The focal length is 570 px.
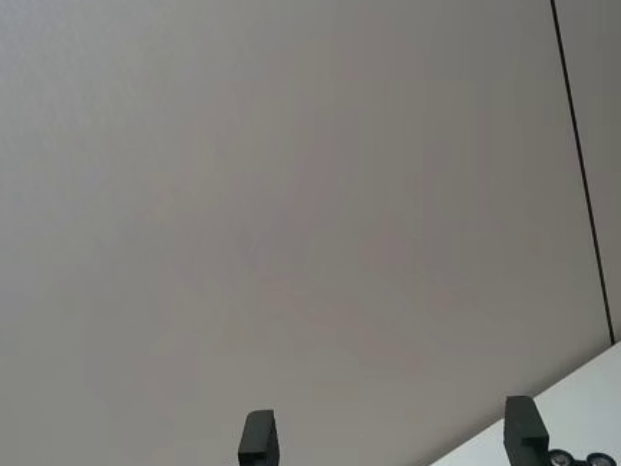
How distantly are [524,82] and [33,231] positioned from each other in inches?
14.76

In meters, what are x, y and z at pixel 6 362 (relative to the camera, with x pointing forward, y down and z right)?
(0.345, 0.076, -0.179)

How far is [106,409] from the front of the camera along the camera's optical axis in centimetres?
37.0

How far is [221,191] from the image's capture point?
0.375 m

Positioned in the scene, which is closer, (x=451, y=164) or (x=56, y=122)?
(x=56, y=122)

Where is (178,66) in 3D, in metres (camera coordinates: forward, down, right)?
(0.354, -0.102, -0.080)

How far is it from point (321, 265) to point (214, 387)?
113mm

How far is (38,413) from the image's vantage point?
0.355 metres

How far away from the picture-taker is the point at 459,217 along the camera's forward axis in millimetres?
448

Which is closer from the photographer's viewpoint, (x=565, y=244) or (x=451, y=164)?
(x=451, y=164)

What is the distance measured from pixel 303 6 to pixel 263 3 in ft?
0.090

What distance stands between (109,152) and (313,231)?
14.2 centimetres

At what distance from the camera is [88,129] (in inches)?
13.45

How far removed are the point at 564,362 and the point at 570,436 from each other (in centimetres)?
14.8

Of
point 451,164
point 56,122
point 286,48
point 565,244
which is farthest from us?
point 565,244

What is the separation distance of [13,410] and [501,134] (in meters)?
0.396

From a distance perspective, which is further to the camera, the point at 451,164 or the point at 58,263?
the point at 451,164

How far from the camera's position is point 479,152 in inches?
17.57

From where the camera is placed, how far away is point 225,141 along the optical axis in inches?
14.62

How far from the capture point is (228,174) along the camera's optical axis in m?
0.375

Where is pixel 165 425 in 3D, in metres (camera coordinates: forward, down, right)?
(0.385, 0.129, -0.097)

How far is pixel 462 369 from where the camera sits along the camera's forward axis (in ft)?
1.546

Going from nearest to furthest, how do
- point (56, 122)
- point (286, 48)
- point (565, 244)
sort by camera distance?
point (56, 122)
point (286, 48)
point (565, 244)
